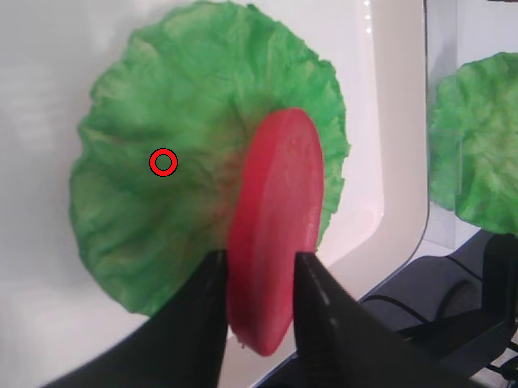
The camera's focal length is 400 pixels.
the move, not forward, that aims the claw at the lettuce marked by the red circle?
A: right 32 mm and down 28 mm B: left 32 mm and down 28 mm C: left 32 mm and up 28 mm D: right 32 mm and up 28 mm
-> C: left 32 mm and up 28 mm
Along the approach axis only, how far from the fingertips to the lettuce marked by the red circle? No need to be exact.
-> 18 mm
